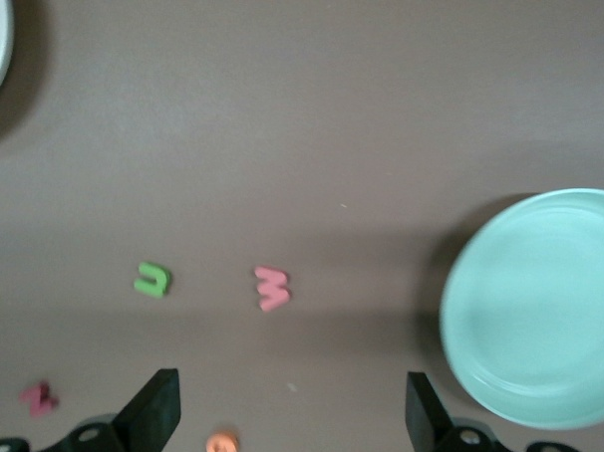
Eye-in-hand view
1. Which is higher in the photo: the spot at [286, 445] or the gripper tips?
the gripper tips
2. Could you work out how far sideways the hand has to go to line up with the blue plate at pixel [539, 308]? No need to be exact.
right 19 centimeters
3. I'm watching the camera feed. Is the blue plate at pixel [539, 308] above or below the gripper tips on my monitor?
above
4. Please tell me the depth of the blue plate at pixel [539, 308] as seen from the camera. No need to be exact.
32 centimeters
